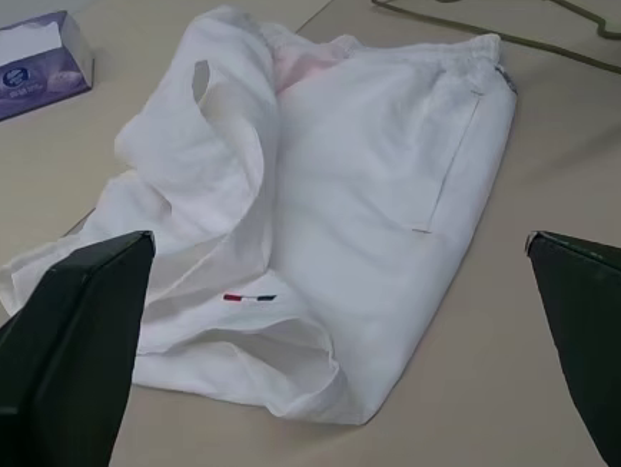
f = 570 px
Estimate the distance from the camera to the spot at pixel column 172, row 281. Close to 30.5 cm.
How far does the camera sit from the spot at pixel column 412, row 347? It's 24.8 cm away.
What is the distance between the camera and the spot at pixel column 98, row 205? Approximately 36.6 cm.
